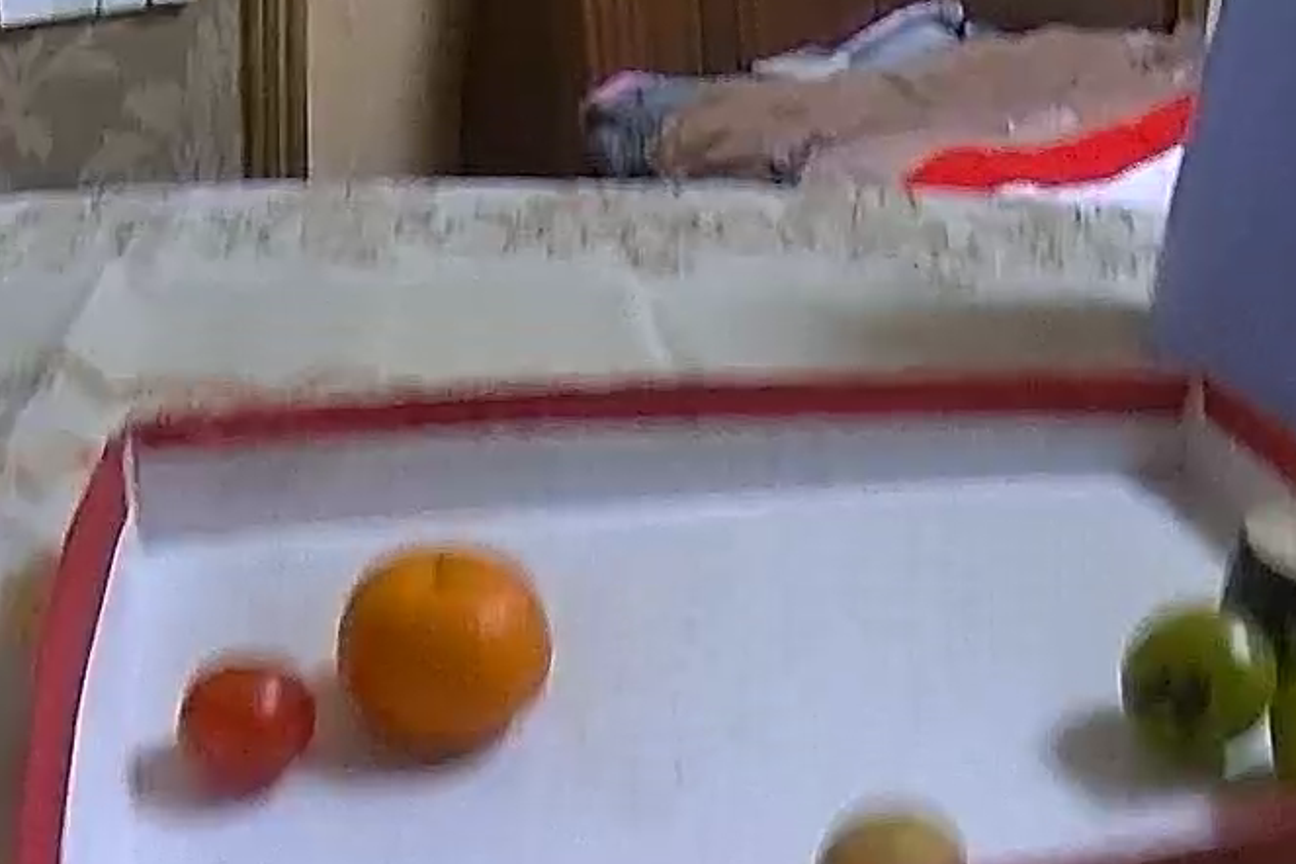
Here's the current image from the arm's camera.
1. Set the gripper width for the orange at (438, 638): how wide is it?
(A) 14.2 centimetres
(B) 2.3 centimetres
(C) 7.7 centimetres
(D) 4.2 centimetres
D
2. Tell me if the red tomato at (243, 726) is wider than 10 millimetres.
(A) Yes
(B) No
A
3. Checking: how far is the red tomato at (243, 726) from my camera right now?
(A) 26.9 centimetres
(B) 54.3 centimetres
A
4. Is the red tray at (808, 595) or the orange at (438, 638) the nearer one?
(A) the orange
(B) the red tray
A
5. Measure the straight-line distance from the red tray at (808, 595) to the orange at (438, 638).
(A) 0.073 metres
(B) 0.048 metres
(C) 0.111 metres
C
